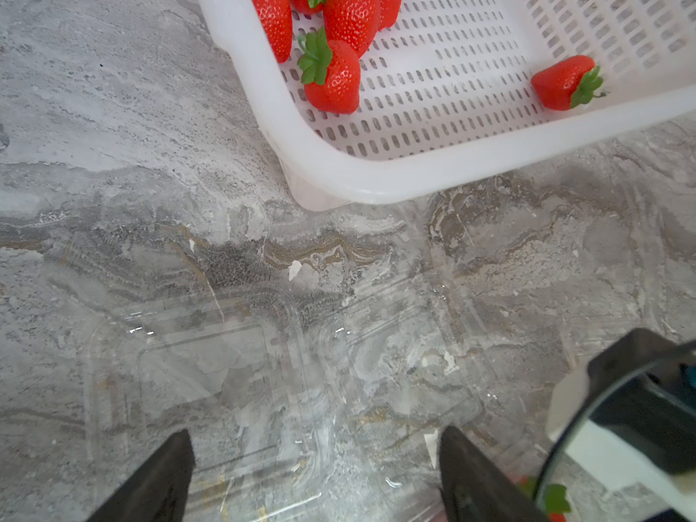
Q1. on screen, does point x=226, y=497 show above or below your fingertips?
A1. below

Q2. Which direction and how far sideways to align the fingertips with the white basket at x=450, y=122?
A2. 106 mm right

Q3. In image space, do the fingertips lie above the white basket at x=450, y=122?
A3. no

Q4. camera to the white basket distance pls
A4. 242 mm

